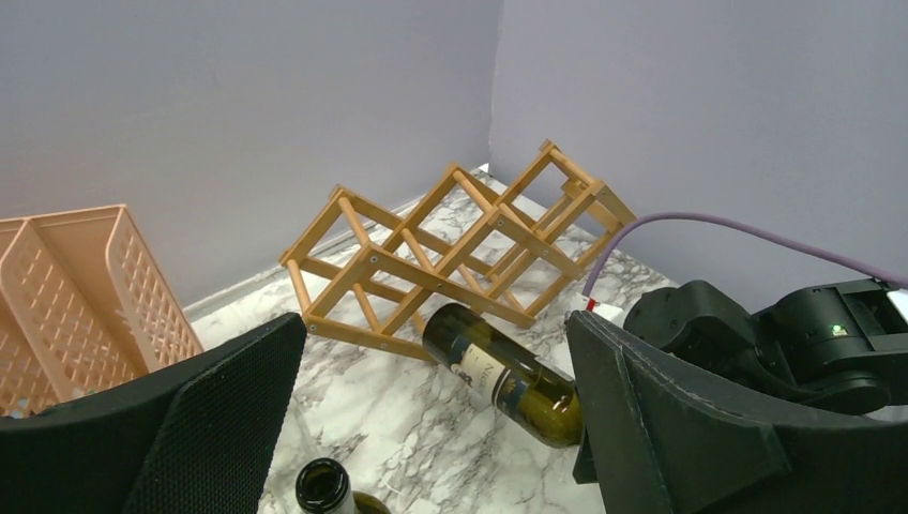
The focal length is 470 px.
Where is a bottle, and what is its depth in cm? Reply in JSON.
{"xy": [525, 386], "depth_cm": 48.3}
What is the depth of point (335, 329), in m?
0.523
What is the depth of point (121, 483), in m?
0.068
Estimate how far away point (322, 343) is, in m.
0.678
